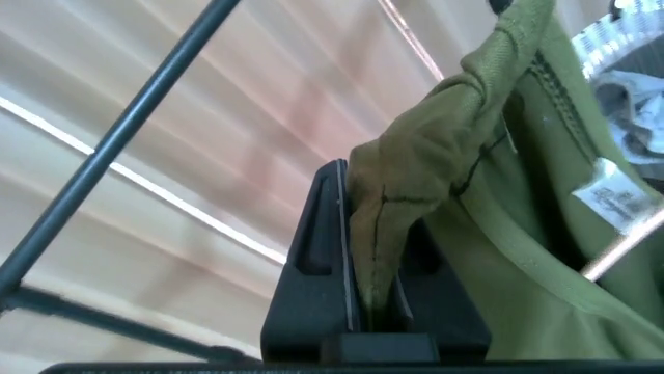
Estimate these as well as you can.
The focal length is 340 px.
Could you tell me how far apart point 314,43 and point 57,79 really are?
48.6 centimetres

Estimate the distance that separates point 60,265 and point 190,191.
26.8 centimetres

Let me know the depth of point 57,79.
55.8 centimetres

